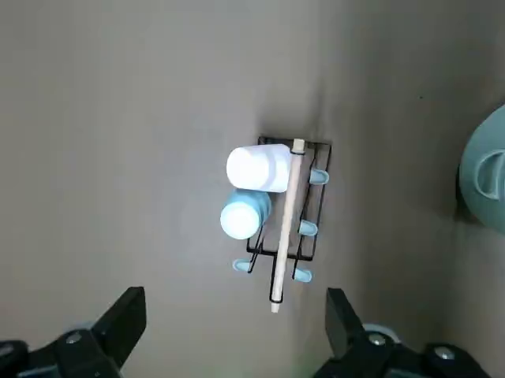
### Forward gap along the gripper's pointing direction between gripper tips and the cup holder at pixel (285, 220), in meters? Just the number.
0.260

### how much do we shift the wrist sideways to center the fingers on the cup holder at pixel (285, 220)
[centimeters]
right 4.6

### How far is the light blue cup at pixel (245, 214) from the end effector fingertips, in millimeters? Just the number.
272

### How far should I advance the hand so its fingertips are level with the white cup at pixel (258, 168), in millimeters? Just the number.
277

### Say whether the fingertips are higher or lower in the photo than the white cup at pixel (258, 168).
lower

